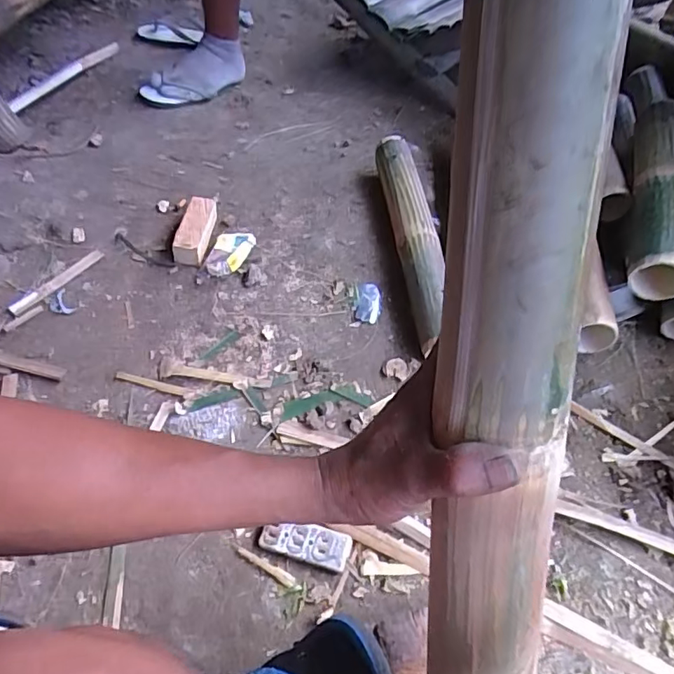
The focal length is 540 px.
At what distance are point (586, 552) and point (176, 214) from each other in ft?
2.88

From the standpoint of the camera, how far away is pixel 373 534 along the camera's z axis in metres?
0.63

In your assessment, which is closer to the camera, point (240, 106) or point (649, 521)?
point (649, 521)

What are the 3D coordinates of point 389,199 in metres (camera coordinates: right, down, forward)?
(0.097, -0.255, 1.016)

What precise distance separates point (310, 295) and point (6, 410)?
25.81 inches

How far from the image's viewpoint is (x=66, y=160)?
110.6cm

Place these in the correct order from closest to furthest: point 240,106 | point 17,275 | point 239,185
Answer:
1. point 17,275
2. point 239,185
3. point 240,106

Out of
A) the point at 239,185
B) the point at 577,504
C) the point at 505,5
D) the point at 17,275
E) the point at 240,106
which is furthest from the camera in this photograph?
the point at 240,106

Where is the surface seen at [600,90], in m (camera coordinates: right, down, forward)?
(0.107, -0.100, 0.227)

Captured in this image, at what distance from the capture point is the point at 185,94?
1.38 meters

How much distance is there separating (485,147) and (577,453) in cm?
59.9

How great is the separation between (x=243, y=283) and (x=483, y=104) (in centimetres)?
72.4

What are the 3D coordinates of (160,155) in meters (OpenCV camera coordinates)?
(-0.384, -0.391, 1.171)

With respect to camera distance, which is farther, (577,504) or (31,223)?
(31,223)

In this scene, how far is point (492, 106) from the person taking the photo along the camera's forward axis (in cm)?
23.6

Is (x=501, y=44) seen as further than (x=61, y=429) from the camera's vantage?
No

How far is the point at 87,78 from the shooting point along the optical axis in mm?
1381

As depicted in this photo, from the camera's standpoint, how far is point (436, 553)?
0.32 m

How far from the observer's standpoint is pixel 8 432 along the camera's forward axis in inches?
10.76

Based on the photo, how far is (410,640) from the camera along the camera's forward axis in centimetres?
44.4

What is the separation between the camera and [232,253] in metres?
0.93

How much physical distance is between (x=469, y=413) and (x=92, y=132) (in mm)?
1174

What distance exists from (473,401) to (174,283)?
0.76 metres
